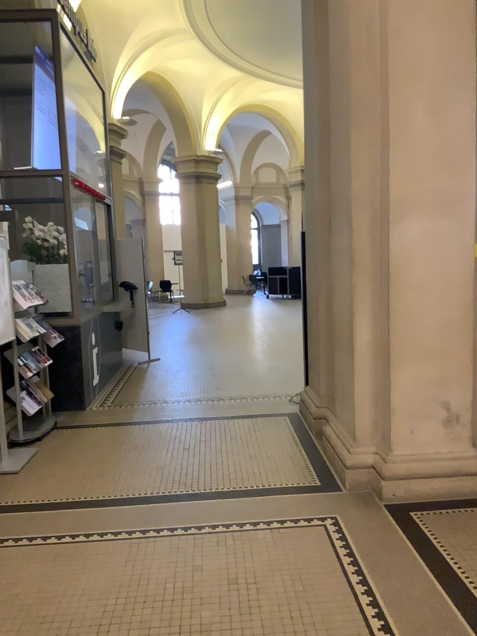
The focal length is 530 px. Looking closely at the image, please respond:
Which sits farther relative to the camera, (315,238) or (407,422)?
(315,238)

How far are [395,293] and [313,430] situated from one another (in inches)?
63.7

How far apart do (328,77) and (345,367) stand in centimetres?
210

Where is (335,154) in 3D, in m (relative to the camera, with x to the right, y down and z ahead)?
(0.73, -1.18, 3.94)

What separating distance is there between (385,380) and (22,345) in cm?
309

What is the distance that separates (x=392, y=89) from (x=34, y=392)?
3741 mm

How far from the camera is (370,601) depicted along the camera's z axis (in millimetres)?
2334

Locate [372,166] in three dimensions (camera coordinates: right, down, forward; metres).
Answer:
(0.85, -0.91, 3.30)

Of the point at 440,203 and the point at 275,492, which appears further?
the point at 275,492

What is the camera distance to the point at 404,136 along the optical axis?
3160 mm

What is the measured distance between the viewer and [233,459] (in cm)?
403

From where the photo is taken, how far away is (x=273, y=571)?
258 centimetres

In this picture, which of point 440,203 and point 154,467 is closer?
point 440,203

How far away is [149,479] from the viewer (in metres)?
3.72

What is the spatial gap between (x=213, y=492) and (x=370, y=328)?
1493 millimetres

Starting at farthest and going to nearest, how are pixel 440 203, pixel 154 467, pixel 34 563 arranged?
pixel 154 467 > pixel 440 203 > pixel 34 563

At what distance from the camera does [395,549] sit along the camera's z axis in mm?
2736

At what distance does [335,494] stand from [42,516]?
6.05ft

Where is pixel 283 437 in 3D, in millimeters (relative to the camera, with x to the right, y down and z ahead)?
(389, 1074, 4480)

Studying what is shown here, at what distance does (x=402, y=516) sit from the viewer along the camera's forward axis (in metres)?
3.10

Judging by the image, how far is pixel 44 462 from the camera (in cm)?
406

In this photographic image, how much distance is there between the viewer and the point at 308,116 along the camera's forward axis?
4090 mm

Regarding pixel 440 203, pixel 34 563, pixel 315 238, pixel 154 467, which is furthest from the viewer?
pixel 315 238
